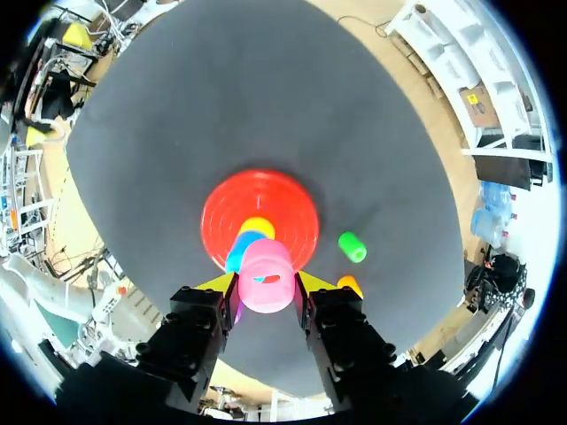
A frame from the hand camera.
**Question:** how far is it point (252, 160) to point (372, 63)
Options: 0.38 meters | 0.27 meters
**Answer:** 0.27 meters

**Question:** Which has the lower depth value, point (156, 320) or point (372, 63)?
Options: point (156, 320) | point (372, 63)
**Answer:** point (372, 63)

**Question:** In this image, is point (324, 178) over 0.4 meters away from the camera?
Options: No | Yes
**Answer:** No

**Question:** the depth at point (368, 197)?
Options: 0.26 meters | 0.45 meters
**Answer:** 0.26 meters

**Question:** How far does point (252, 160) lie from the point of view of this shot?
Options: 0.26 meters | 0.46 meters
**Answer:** 0.26 meters

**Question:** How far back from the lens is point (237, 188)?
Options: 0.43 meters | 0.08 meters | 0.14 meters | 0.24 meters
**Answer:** 0.24 meters

